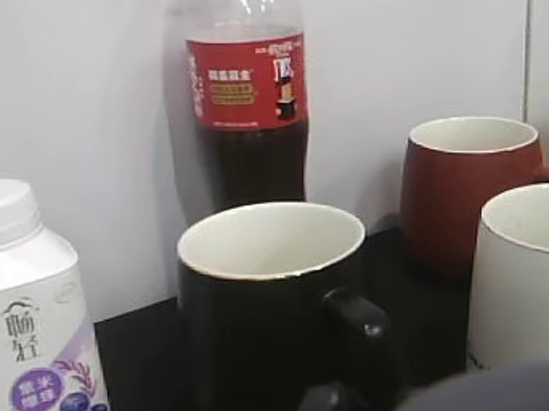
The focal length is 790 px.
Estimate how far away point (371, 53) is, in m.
0.520
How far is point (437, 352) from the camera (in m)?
0.401
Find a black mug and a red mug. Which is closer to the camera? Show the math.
Black mug: pixel (278, 317), depth: about 30.8 cm
Red mug: pixel (464, 162), depth: about 45.4 cm
Comparison: 30.8 < 45.4
Answer: black mug
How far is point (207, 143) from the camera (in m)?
0.421
